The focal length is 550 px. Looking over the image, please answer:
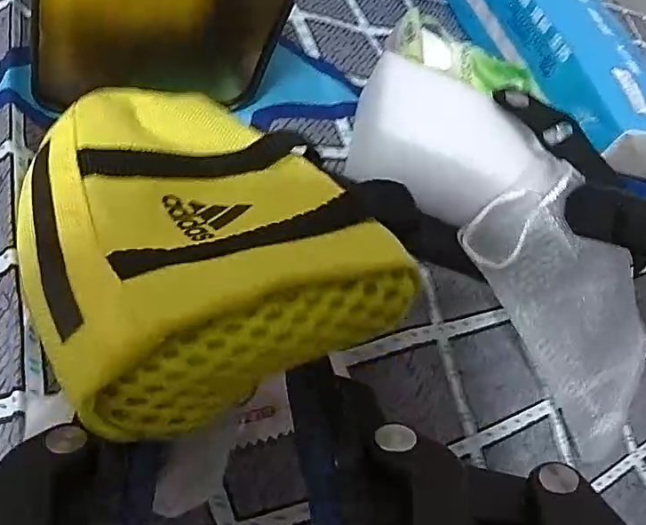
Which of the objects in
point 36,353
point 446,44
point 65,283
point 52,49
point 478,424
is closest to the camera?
point 65,283

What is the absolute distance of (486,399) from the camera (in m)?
0.177

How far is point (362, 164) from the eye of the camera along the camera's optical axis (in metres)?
0.191

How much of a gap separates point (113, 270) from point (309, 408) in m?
0.042

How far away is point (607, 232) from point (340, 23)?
6.29 inches

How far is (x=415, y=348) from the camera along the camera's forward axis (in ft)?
0.569

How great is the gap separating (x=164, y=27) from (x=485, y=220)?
12.2 centimetres

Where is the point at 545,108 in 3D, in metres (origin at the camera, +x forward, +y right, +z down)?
(0.193, 0.088, -0.056)

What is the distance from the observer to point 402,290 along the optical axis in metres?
0.097

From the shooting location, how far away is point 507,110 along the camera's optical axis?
196 millimetres

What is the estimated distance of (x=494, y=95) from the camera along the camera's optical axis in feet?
0.656

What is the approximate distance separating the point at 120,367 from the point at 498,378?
14.4 cm

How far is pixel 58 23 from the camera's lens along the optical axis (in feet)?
0.439

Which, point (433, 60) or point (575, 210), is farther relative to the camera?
point (433, 60)

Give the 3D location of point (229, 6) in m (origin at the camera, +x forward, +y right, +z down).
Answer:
(0.151, -0.027, -0.077)

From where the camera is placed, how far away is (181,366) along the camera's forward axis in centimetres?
7.8

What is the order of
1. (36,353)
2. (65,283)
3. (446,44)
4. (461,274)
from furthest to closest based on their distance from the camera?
(446,44), (461,274), (36,353), (65,283)

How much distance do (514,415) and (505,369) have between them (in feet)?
0.055

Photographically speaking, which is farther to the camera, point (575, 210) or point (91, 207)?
point (575, 210)

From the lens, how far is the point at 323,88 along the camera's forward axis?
0.716 ft

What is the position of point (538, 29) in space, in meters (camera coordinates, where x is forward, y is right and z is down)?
(0.245, 0.114, -0.113)

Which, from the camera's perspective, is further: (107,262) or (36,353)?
(36,353)

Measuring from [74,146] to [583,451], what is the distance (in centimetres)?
20.0
